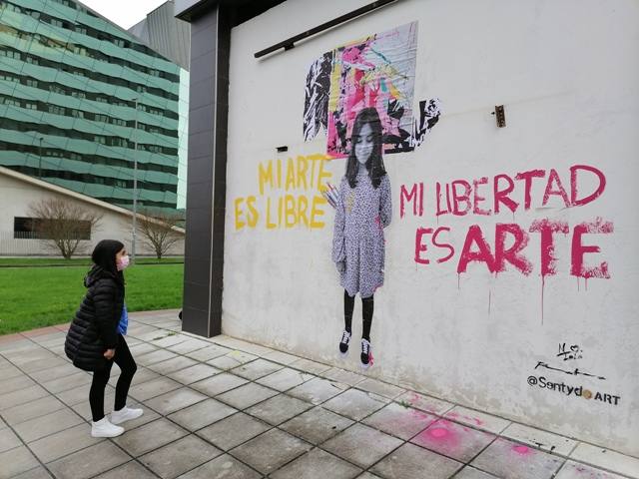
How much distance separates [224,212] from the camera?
6.61 m

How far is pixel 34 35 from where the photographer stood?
1591 inches

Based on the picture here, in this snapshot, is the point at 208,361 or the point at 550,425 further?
the point at 208,361

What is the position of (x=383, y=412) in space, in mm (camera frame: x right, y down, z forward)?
(600, 1615, 3852)

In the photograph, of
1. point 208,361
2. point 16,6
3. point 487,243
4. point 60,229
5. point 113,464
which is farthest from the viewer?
point 16,6

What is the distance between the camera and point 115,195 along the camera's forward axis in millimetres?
44750

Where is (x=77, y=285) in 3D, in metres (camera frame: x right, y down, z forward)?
(-7.96, 1.53, 13.58)

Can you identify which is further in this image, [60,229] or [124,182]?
[124,182]

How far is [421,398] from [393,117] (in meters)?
2.98

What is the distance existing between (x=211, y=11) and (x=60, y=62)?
45583 millimetres

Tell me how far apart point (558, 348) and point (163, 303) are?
8.99 meters

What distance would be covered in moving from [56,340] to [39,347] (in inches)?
13.9

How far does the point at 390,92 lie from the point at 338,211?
1.47m

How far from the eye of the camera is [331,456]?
3.11m

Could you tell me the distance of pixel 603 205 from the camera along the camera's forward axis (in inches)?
128

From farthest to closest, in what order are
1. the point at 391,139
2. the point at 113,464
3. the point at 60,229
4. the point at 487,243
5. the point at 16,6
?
the point at 16,6
the point at 60,229
the point at 391,139
the point at 487,243
the point at 113,464

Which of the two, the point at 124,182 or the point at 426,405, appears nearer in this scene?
the point at 426,405

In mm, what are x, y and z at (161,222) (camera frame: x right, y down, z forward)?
(-12676, -1400, 33094)

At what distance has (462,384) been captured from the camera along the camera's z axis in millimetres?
3963

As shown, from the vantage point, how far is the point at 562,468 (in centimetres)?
294

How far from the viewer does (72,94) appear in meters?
42.8

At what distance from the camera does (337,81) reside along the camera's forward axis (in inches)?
201

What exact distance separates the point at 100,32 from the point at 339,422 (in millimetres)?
54449
